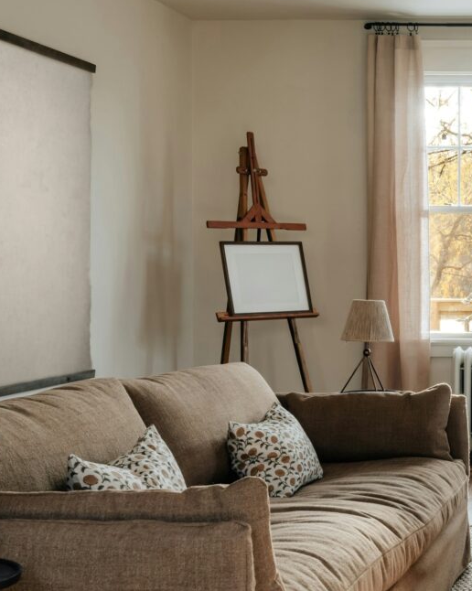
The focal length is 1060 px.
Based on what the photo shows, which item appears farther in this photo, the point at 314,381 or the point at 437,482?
the point at 314,381

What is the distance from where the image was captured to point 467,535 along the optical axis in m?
4.15

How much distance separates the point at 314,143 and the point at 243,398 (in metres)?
3.02

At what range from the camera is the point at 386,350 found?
6489 millimetres

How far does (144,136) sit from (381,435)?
8.69 feet

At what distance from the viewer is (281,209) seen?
670 cm

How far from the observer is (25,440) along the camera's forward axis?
265 cm

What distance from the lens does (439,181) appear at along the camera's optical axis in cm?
672

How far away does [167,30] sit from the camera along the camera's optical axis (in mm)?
6345

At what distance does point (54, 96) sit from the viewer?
16.7 feet

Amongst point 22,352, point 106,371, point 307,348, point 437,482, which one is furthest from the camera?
point 307,348

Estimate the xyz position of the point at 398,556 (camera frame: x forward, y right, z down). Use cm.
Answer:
(301, 47, 75)

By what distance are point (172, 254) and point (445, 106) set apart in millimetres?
1976

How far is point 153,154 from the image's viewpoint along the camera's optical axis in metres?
6.20

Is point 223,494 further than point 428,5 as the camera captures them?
No

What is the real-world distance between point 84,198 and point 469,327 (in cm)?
270

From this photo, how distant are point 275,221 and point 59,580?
15.2ft

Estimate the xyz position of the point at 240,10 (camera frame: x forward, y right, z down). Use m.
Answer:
(6.40, 0.03, -1.71)

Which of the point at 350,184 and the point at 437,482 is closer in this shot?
the point at 437,482

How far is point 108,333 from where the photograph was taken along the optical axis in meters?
5.69

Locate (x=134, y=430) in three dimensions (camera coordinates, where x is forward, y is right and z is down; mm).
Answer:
(3184, -302, 404)

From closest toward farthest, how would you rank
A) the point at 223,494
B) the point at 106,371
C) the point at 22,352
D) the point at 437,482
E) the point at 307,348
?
1. the point at 223,494
2. the point at 437,482
3. the point at 22,352
4. the point at 106,371
5. the point at 307,348

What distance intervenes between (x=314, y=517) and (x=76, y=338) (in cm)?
245
